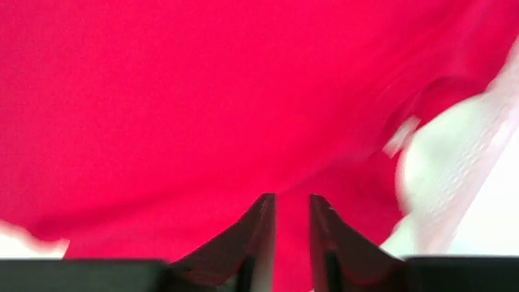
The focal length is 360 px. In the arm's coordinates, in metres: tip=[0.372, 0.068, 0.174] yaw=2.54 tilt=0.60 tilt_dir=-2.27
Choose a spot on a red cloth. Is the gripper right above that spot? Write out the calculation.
Red cloth: pixel (189, 74)
Going straight down, the gripper lands at: (280, 123)
Offset right in the picture ~ -0.076 m
Offset up in the picture ~ 0.044 m
Picture right, in the arm's axes = (cos(yaw), sin(yaw)) = (cos(2.54), sin(2.54)) = (-0.824, 0.566)
Picture up, in the arm's axes = (-sin(yaw), cos(yaw)) = (-0.566, -0.824)
Move = offset right * picture right + offset up * picture up = -0.076 * (-0.824, 0.566) + 0.044 * (-0.566, -0.824) = (0.038, -0.079) m
New position = tip + move = (0.372, 0.068) + (0.038, -0.079) = (0.410, -0.011) m
Length of the move = sqrt(0.038**2 + (-0.079)**2) = 0.088 m
Lined up (within 0.02 m)? 0.088 >= 0.02, so no
